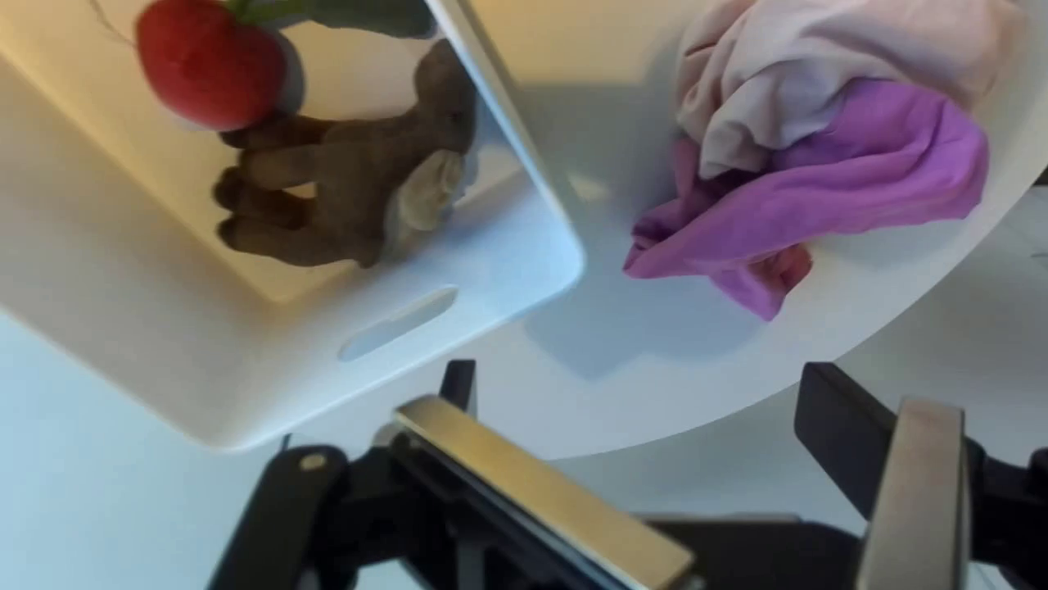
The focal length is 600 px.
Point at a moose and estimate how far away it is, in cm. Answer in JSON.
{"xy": [351, 177], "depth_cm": 39.2}
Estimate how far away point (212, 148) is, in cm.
43.5
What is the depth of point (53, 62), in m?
0.390
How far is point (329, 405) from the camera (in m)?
0.389
